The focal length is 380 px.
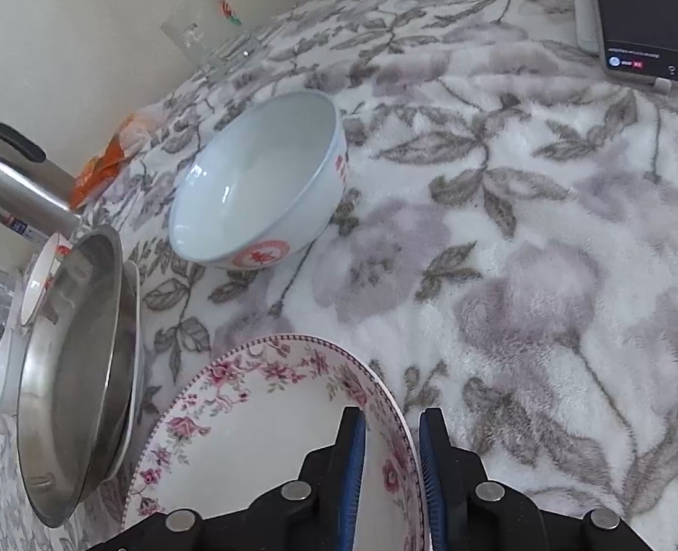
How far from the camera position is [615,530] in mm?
47

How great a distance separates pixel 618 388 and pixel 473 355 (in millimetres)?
62

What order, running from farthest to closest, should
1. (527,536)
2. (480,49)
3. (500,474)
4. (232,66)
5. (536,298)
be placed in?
(232,66), (480,49), (536,298), (500,474), (527,536)

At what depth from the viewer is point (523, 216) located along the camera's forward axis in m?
0.161

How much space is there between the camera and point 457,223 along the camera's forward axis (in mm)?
176

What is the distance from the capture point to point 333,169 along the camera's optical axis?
16.6 centimetres

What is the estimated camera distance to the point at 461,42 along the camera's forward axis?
241mm

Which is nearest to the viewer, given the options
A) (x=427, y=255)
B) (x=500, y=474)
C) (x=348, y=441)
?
(x=348, y=441)

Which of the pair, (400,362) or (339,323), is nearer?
(400,362)

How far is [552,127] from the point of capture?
0.566 feet

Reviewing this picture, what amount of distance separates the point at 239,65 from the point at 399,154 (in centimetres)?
31.7

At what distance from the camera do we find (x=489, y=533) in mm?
59

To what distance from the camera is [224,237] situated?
22.1 cm

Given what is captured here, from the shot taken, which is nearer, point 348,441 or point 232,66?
point 348,441

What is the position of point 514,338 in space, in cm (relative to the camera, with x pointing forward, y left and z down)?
(14.0, -7.1, 2.5)

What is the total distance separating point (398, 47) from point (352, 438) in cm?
29.5

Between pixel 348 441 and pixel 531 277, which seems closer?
pixel 348 441

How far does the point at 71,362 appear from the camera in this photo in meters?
0.274

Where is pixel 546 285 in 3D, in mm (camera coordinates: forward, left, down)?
(142, -86, 3)

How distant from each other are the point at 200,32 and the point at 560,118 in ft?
1.271

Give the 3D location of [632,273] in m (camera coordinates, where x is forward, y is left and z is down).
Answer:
(0.125, -0.122, -0.004)

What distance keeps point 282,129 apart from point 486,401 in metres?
0.187

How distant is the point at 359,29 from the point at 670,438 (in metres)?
0.393
